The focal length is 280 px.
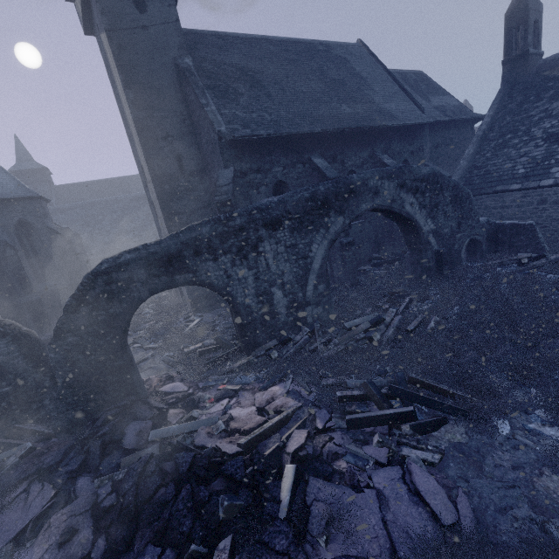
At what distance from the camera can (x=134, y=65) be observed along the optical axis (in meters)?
11.3

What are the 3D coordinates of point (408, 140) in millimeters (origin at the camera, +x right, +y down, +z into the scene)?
(7440, -8045, 16141)

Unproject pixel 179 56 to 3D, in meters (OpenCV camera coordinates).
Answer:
(-4.30, -9.60, 12.02)

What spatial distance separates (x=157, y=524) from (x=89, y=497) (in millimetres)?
1574

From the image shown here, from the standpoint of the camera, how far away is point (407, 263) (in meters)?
11.6

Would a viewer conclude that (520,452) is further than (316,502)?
Yes

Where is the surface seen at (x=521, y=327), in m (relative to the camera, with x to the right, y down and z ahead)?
(5.72, 1.13, 6.62)

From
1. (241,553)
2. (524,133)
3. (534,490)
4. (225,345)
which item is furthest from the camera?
(524,133)

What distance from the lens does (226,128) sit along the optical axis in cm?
1069

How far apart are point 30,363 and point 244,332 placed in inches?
211

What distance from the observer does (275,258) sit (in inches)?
327

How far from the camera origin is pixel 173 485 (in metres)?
4.29

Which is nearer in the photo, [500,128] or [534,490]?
[534,490]

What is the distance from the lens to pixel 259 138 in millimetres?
11664

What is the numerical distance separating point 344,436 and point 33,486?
19.4 ft

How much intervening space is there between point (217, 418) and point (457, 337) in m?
6.19

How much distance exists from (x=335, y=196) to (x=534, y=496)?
7.65 metres

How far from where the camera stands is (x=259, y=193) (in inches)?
471

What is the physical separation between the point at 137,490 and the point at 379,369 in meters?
5.44

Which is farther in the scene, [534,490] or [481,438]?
[481,438]

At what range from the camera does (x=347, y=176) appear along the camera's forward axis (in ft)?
29.7

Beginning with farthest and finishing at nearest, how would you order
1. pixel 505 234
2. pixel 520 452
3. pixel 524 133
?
pixel 524 133, pixel 505 234, pixel 520 452

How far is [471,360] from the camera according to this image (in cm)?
638
